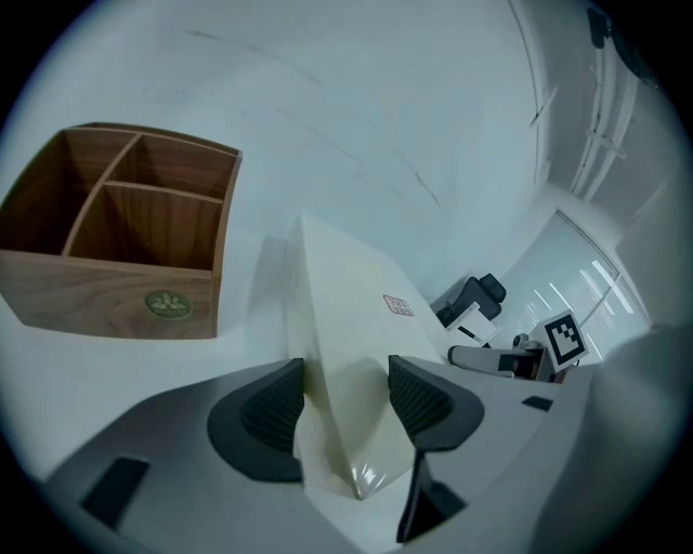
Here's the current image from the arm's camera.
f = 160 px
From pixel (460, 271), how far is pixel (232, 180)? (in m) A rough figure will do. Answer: Approximately 1.69m.
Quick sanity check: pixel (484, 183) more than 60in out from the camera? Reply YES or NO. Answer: NO
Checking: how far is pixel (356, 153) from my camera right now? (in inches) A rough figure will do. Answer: 15in or so.
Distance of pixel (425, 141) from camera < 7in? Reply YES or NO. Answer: NO
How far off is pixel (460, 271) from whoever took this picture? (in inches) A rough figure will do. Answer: About 53in.
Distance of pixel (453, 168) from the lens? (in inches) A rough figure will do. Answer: Pixel (453, 168) sits about 21in away.
